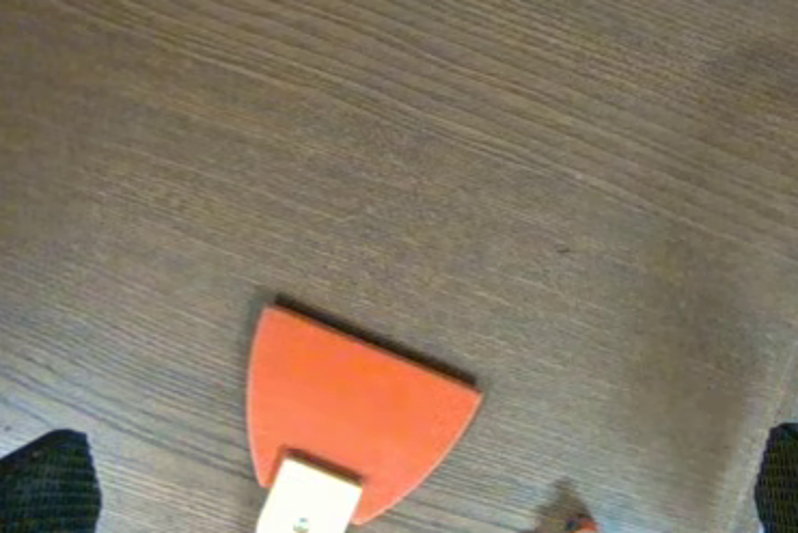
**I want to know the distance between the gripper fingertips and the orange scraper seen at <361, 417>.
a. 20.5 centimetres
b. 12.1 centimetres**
a.

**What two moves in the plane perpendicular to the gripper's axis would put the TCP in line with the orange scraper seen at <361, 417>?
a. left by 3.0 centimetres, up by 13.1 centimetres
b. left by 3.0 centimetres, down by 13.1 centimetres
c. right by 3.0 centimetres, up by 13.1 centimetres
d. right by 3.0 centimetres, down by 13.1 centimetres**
b.

